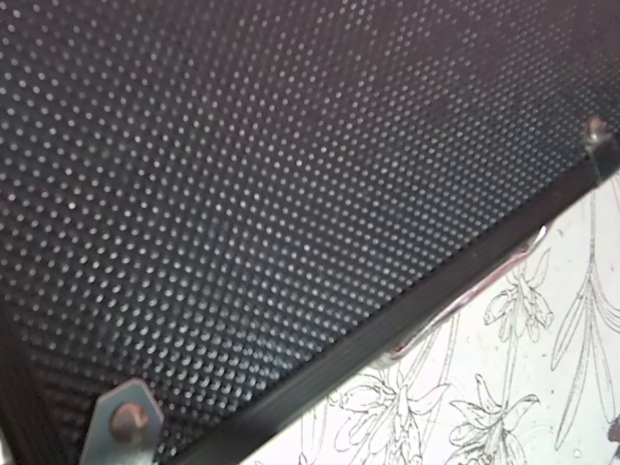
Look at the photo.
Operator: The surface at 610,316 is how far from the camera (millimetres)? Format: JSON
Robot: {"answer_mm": 278}
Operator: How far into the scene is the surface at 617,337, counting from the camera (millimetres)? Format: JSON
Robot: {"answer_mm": 280}
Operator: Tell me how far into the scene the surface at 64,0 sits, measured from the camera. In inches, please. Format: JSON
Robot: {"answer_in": 2.9}
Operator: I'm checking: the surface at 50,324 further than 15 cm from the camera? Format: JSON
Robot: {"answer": false}
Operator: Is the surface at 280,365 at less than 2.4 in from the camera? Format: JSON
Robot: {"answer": false}
